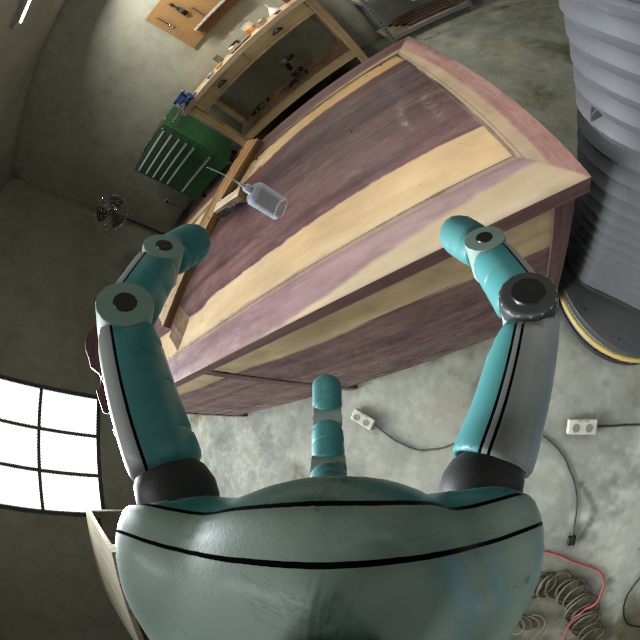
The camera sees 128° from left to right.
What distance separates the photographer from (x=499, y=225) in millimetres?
276

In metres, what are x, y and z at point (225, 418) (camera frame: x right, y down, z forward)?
(-0.622, 0.648, 1.740)

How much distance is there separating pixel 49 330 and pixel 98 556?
2.401m

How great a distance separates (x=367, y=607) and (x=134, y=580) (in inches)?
1.57

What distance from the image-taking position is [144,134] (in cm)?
235.4

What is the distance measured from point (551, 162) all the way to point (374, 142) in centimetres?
29.3

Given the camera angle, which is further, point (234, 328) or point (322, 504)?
point (234, 328)

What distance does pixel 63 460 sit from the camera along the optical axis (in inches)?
75.31

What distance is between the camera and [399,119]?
0.399 m

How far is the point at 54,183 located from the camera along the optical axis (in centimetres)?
237.4

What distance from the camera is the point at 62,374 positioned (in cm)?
220.6

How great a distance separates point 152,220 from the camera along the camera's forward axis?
3587 millimetres

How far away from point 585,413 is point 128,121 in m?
4.173

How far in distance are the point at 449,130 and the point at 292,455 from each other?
4.643 ft

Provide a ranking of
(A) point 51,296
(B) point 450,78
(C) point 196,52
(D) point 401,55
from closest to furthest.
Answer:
(B) point 450,78, (D) point 401,55, (C) point 196,52, (A) point 51,296

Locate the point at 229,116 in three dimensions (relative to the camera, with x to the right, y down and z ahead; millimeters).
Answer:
(-988, -2222, 2471)

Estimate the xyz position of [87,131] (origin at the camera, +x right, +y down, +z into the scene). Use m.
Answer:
(-2.679, -2.172, 2.002)

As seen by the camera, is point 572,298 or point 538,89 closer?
point 572,298

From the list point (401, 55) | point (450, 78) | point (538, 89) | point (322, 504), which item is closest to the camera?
point (322, 504)

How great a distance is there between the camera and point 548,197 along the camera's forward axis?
0.230m

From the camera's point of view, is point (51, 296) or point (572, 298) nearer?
point (572, 298)

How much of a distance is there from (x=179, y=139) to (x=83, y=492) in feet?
12.503

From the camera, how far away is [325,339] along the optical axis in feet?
1.930
